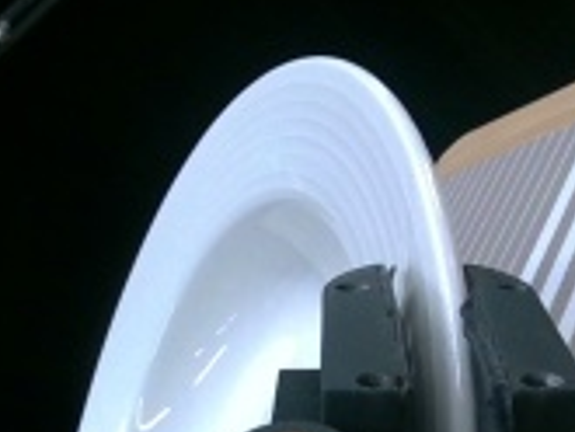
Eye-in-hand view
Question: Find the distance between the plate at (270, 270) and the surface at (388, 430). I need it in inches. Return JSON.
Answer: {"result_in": 5.0}

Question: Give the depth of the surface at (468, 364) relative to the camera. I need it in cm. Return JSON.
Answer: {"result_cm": 8.4}

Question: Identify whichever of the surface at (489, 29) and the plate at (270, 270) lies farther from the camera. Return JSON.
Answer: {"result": "surface at (489, 29)"}

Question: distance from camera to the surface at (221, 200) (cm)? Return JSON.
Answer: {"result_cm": 21.1}

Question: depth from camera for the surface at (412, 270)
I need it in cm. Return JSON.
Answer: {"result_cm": 10.4}

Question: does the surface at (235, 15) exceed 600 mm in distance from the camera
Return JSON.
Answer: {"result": true}

